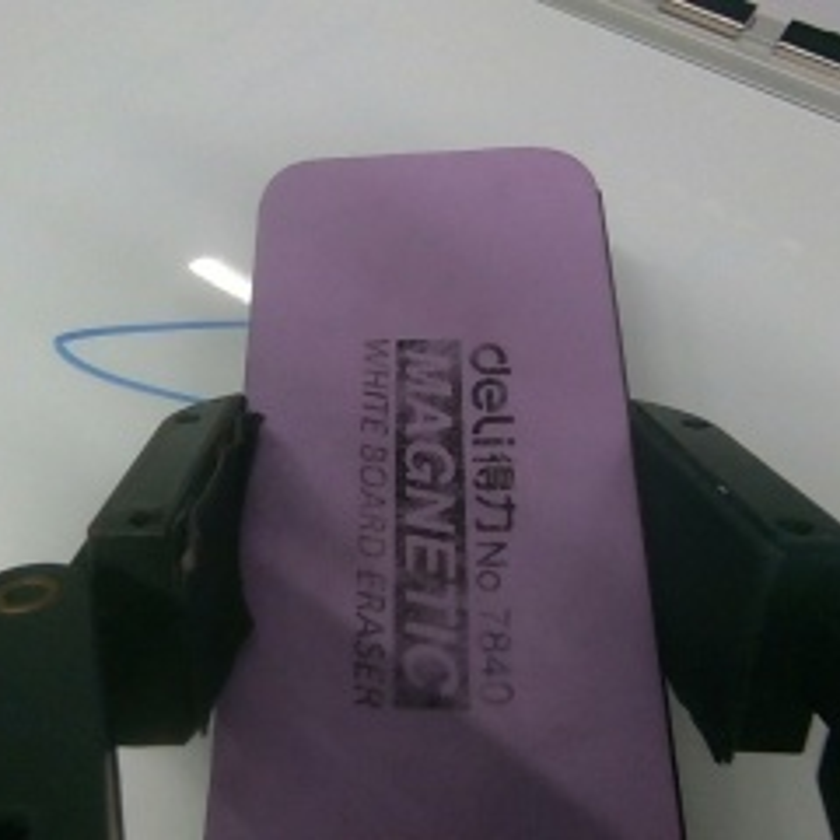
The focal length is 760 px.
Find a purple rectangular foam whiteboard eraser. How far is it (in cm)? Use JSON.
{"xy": [442, 708], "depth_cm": 7.9}
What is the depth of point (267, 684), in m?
0.082
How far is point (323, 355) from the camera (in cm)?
9.4
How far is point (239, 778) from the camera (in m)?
0.079
